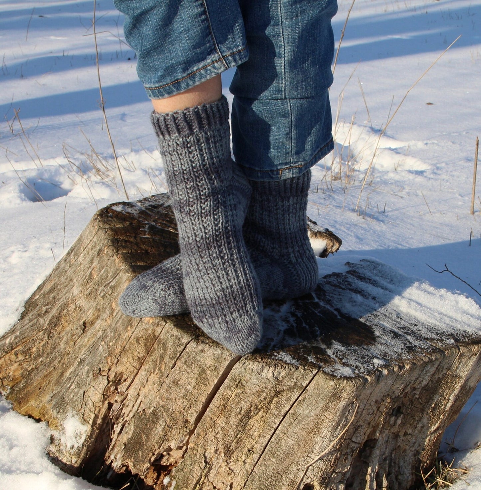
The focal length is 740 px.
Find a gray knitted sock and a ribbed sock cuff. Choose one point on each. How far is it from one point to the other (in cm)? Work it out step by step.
Gray knitted sock: at (210, 226), depth ~ 95.5 cm
Ribbed sock cuff: at (190, 120), depth ~ 89.8 cm
Gap across the image ~ 12.9 cm
Depth gap = 95.5 - 89.8 = 5.7 cm
Distance = sqrt(gap across the image**2 + depth gap**2) = sqrt(12.9**2 + 5.7**2) = 14.1 cm
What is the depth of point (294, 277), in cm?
107.5
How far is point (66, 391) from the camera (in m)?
1.073
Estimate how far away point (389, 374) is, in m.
0.938
